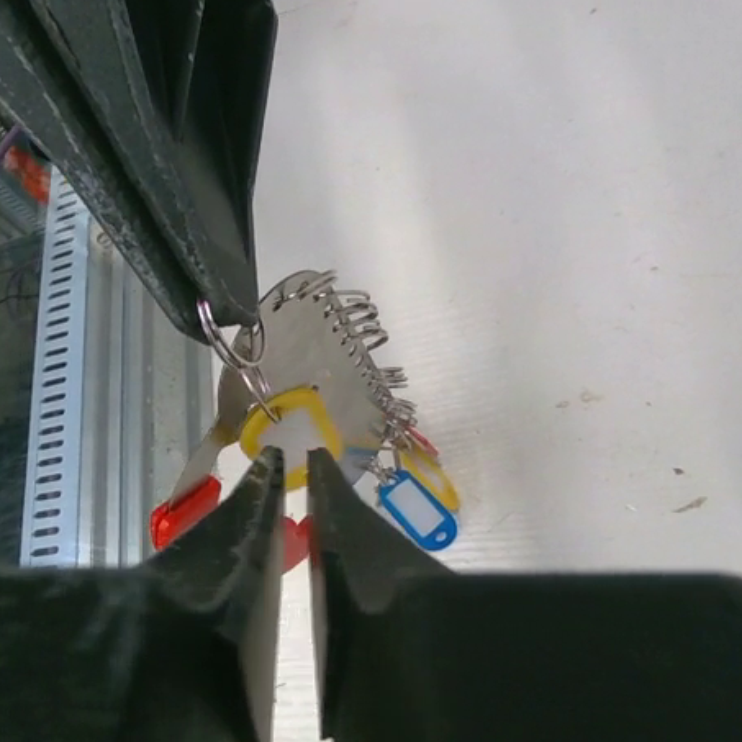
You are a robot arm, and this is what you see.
<question>Mirror the photo across its vertical centre line. From the yellow-tagged key at (x=264, y=431), which way is the blue tag at (x=418, y=511) now, right or left?
A: left
B: right</question>
<answer>A</answer>
<question>A rope from the camera is just long enough to reach the yellow-tagged key at (x=264, y=431). Would it reach the blue tag at (x=418, y=511) too?
A: no
B: yes</question>
<answer>A</answer>
<question>If the arm swaps the places of the blue tag at (x=418, y=511) and the yellow-tagged key at (x=264, y=431), which way does the yellow-tagged key at (x=264, y=431) travel in the image, right or left?
A: right
B: left</question>
<answer>A</answer>
<question>Starting at the camera, which would the arm touch after the longer straight move, the yellow-tagged key at (x=264, y=431) or the blue tag at (x=418, y=511)?
A: the yellow-tagged key
B: the blue tag</question>
<answer>B</answer>
